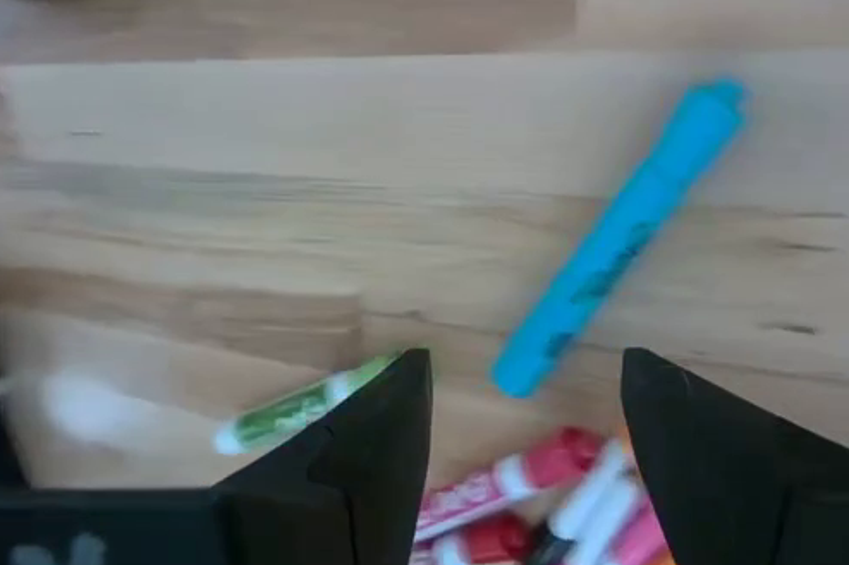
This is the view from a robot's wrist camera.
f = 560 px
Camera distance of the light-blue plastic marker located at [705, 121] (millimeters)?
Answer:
~146 millimeters.
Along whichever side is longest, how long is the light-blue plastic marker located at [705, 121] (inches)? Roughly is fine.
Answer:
~5 inches.
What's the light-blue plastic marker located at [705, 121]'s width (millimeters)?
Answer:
~15 millimeters.
